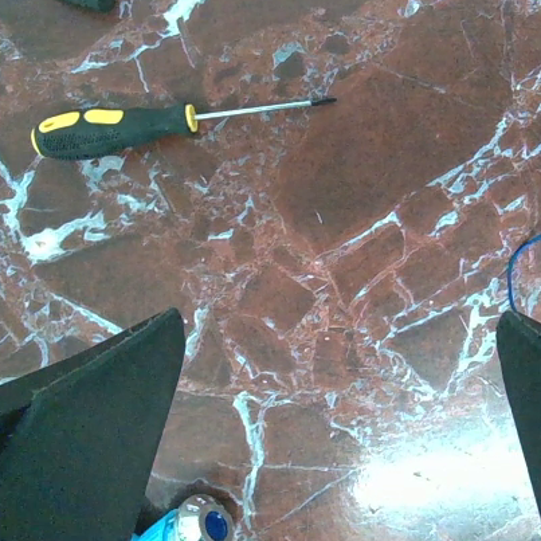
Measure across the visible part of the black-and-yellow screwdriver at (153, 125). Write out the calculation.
Actual span: about 15.2 cm
Edges: (32, 140), (326, 104)
Apparent span = sqrt((326 - 32)^2 + (140 - 104)^2) = 296 px
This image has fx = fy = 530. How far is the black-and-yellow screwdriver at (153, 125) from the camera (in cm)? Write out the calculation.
Depth = focal length * actual span / apparent span = 530 * 15.2 / 296 = 27.2 cm
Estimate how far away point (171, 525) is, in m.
0.258
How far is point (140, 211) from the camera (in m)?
0.288
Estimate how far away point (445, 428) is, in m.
0.277
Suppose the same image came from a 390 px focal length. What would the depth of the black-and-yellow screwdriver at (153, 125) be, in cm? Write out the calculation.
Depth = focal length * actual span / apparent span = 390 * 15.2 / 296 = 20.0 cm
